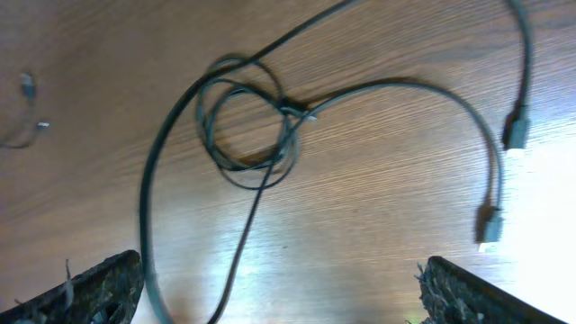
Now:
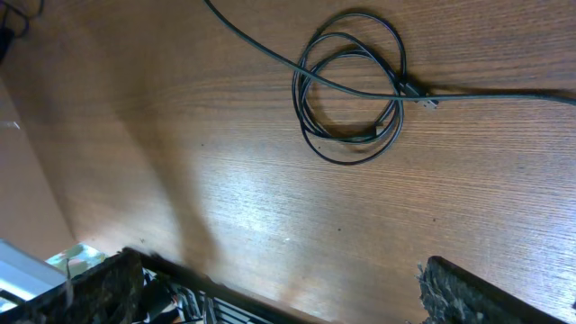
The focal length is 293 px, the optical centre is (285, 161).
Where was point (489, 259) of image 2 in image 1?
[407, 229]
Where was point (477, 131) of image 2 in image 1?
[355, 128]
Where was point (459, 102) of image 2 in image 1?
[333, 109]
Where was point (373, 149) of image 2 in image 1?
[285, 167]
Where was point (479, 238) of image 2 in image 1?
[393, 214]
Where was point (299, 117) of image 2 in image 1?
[213, 159]
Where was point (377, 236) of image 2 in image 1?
[317, 241]
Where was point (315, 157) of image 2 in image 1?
[240, 190]
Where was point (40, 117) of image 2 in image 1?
out of view
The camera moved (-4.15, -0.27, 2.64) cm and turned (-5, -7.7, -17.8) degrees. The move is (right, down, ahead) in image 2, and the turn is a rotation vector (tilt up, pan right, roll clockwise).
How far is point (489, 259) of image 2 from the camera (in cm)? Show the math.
In image 1: (407, 229)
Lens distortion: small
Corrected for the turn = (407, 229) rotated by (5, 7.7, 17.8) degrees = (428, 248)
Parallax in x = 428 − 489 = -61 px
Pixels from centre = 428 − 285 = 143 px
Depth = (focal length × move right − pixels from centre × move ahead) ÷ parallax = (293 × (-4.15) − 143 × 2.64) ÷ (-61) = (-1215.95 − 377.52) ÷ (-61) = -1593.47 ÷ (-61) = 26.1 cm
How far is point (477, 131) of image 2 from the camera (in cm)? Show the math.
In image 1: (355, 128)
Lens distortion: small
Corrected for the turn = (355, 128) rotated by (5, 7.7, 17.8) degrees = (410, 131)
Parallax in x = 410 − 477 = -67 px
Pixels from centre = 410 − 285 = 125 px
Depth = (focal length × move right − pixels from centre × move ahead) ÷ parallax = (293 × (-4.15) − 125 × 2.64) ÷ (-67) = (-1215.95 − 330) ÷ (-67) = -1545.95 ÷ (-67) = 23.1 cm
